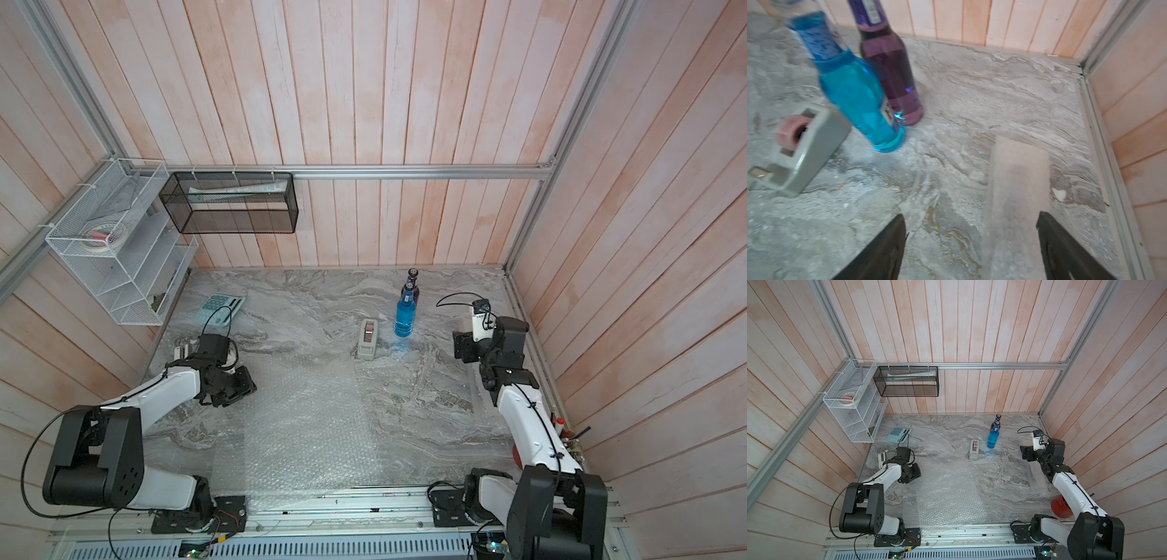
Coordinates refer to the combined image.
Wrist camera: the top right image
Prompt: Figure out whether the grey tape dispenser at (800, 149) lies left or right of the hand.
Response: left

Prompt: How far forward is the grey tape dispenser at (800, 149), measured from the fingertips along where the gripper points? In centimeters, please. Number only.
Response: 13.1

